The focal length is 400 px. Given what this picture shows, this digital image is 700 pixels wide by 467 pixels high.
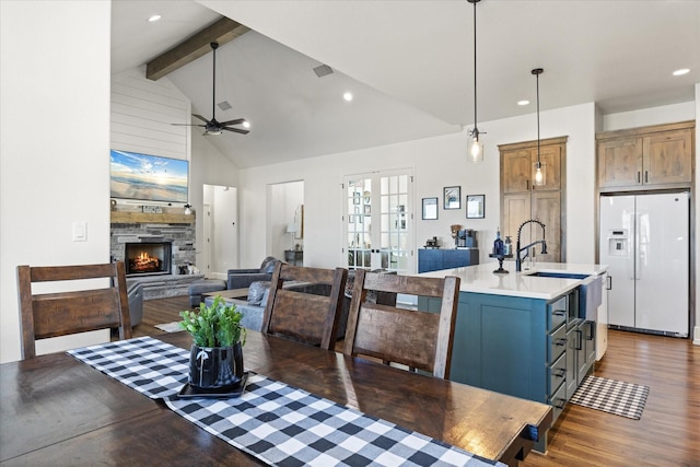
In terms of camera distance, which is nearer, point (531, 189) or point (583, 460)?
point (583, 460)

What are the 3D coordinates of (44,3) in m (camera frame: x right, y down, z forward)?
(-1.63, -1.23, 2.16)

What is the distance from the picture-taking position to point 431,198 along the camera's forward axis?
22.4 ft

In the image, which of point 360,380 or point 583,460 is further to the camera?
point 583,460

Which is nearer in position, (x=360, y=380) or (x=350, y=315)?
(x=360, y=380)

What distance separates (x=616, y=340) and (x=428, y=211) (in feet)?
10.6

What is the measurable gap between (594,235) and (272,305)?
4977 mm

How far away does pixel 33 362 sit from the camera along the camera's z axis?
1340mm

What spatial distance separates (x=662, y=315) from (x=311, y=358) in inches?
206

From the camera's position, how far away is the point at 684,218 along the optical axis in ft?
15.4

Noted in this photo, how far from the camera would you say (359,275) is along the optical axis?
1.53 meters

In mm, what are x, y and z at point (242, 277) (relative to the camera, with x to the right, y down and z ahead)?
(-1669, 678, 6266)

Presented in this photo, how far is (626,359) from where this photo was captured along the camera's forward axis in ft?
13.1

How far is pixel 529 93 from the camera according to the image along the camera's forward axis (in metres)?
4.92

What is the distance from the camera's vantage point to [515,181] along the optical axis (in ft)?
19.2

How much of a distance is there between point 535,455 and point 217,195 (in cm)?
1006

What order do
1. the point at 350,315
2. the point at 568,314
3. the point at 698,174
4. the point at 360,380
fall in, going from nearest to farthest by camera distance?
the point at 360,380 < the point at 350,315 < the point at 568,314 < the point at 698,174

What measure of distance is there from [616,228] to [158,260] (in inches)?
317

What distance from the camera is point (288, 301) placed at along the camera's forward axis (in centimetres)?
176

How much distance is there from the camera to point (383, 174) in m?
7.54

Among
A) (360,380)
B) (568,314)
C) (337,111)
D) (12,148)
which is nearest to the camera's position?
(360,380)

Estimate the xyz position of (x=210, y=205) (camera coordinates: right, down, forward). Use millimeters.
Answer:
(-3757, -766, 10898)

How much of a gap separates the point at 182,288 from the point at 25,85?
6.36 meters
